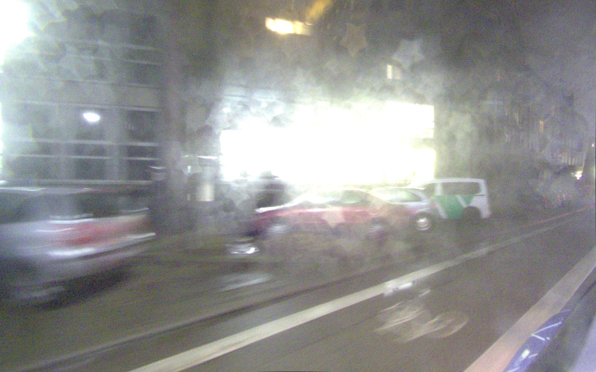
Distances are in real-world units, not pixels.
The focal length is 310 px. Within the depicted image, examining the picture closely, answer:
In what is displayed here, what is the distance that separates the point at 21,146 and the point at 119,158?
10.7ft

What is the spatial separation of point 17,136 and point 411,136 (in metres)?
24.4

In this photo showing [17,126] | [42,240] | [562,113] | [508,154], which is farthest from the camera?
[562,113]

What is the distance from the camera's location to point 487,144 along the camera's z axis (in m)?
32.5

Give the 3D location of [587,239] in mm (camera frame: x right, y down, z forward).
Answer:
(8237, 1528, 8640)

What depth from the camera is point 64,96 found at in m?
11.5

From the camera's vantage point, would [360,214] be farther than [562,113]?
No

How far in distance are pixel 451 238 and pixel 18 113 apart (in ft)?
49.8

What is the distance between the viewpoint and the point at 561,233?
9.44 meters

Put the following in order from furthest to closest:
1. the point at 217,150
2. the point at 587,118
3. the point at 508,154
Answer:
the point at 587,118 → the point at 508,154 → the point at 217,150

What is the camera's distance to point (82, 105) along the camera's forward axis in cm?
1173

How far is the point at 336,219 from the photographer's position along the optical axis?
802 cm

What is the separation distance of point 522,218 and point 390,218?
9318 millimetres

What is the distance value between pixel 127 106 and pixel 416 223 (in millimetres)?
11471

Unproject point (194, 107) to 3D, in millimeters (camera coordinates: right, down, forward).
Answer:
(-2135, -1566, 6637)

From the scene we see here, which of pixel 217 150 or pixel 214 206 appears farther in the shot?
pixel 217 150

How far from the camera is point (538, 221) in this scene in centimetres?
1261

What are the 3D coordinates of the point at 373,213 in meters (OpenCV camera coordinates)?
(2.06, 0.77, 8.00)

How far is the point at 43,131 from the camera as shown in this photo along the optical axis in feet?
43.5

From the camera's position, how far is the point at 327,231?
26.3ft

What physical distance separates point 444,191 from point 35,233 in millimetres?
12287

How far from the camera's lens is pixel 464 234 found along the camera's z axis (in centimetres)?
896

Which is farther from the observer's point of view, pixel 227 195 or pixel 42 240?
pixel 227 195
